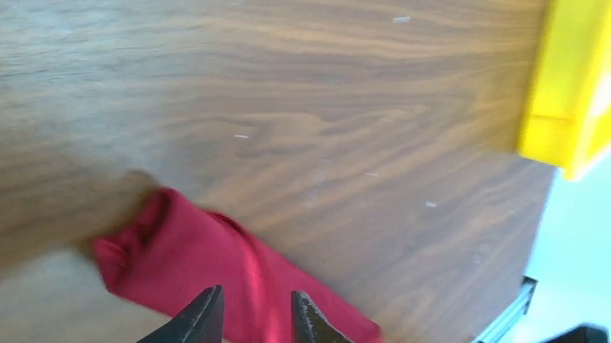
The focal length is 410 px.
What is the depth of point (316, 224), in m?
0.266
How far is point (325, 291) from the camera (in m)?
0.281
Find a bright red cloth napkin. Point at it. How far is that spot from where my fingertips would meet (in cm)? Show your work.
Where the fingertips would meet: at (256, 297), depth ≈ 14.8 cm
Bright red cloth napkin: at (181, 249), depth ≈ 18.4 cm
Forward = object depth − fingertip depth = 18.4 − 14.8 = 3.6 cm
Right of the fingertips ≈ -3.5 cm
Down from the fingertips ≈ -1.5 cm
Straight-line distance = √(forward² + right² + down²) = √(3.6² + (-3.5)² + (-1.5)²) = 5.2 cm
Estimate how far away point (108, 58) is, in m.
0.151
